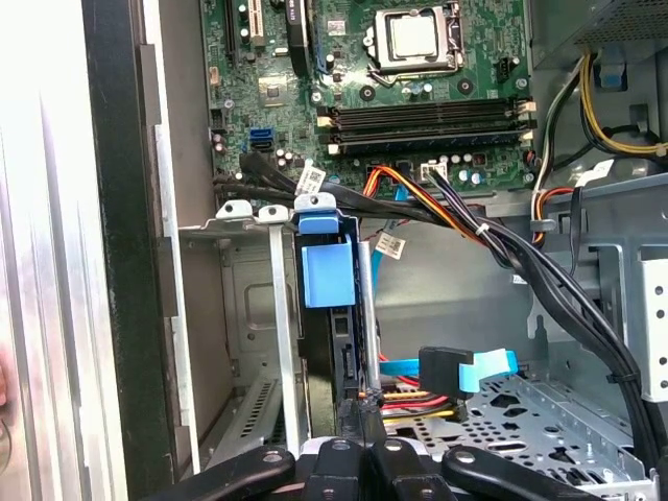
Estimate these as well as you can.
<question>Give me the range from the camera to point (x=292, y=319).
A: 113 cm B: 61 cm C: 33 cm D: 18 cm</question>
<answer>D: 18 cm</answer>
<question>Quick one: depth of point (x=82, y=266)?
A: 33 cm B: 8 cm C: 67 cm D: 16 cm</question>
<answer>A: 33 cm</answer>
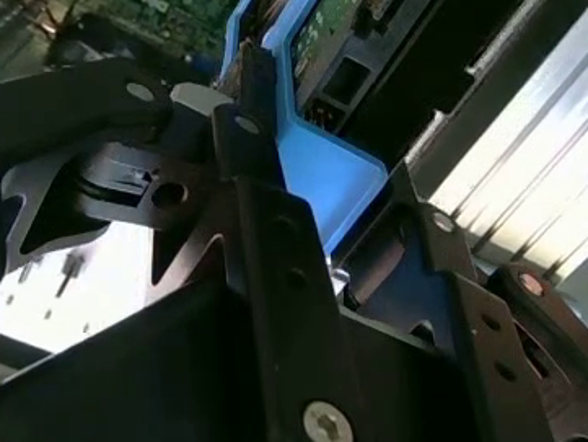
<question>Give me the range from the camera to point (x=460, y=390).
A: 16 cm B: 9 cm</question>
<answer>B: 9 cm</answer>
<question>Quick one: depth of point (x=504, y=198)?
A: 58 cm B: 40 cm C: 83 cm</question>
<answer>A: 58 cm</answer>
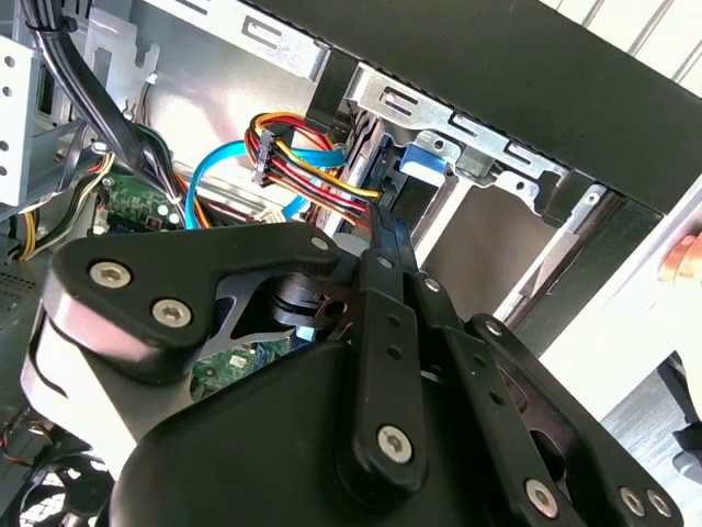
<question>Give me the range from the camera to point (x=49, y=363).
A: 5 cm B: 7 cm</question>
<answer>B: 7 cm</answer>
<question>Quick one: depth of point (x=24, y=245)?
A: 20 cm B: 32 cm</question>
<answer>B: 32 cm</answer>
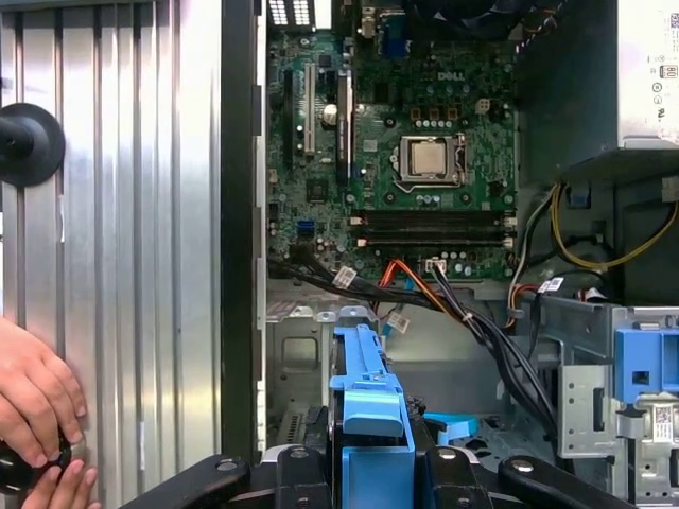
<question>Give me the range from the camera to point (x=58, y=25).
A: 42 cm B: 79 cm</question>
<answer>A: 42 cm</answer>
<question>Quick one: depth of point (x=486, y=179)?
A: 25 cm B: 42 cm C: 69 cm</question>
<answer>B: 42 cm</answer>
